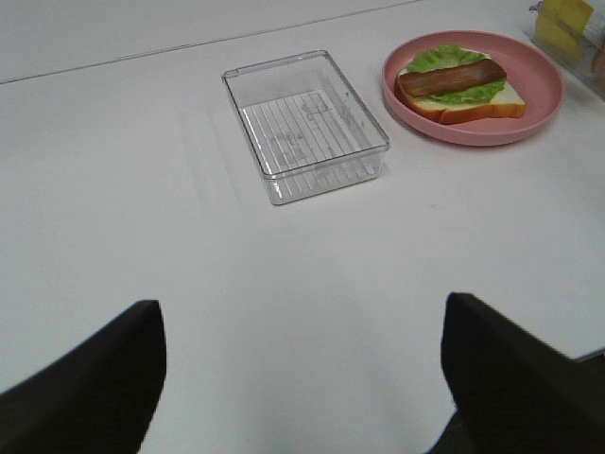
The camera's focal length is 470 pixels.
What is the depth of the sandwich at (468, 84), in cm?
55.2
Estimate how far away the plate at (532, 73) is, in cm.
53.0
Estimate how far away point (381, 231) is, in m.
0.450
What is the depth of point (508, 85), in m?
0.555
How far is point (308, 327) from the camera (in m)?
0.386
